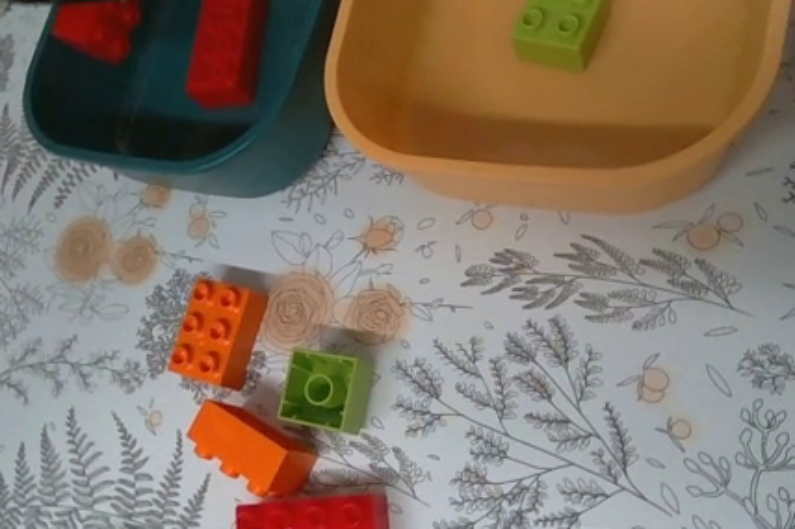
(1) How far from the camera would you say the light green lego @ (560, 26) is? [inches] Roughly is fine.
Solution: Roughly 12 in from the viewpoint.
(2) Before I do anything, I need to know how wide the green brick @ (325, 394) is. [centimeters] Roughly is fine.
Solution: Around 4 cm across.
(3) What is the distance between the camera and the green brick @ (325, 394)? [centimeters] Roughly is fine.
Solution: Close to 32 cm.
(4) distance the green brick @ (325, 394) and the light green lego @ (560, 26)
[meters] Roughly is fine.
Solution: Close to 0.19 m.
